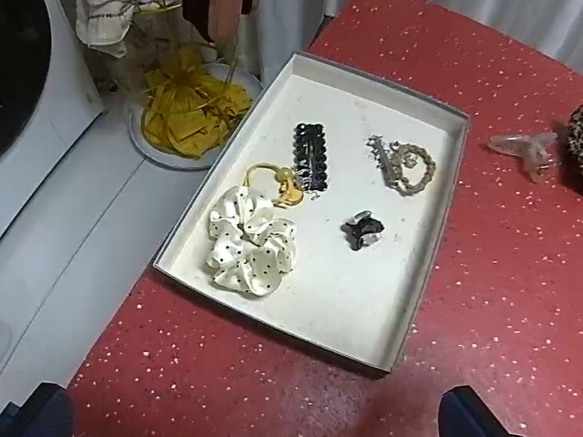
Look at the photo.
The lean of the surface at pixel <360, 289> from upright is 89°.
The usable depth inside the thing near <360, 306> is 0.9 inches.
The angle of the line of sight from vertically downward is 29°.
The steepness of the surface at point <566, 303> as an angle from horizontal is 0°.
